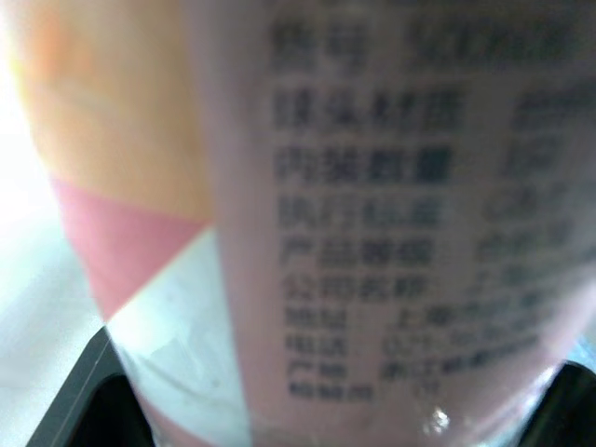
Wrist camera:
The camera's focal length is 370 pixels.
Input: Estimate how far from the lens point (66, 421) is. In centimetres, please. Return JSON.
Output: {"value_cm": 5.1}
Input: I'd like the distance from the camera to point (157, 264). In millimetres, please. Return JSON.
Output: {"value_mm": 54}
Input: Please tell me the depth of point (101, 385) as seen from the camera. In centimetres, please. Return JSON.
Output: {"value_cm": 5.4}
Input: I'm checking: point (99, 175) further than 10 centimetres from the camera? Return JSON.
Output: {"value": false}
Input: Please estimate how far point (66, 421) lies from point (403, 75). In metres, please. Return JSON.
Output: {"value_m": 0.064}
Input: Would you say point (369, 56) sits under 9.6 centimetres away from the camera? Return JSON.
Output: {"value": true}
